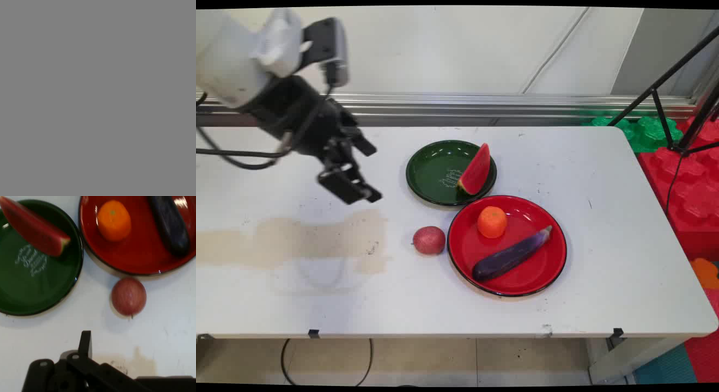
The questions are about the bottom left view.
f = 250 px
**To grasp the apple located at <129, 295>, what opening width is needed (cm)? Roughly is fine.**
About 6 cm

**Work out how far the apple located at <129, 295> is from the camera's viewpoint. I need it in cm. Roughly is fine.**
About 41 cm

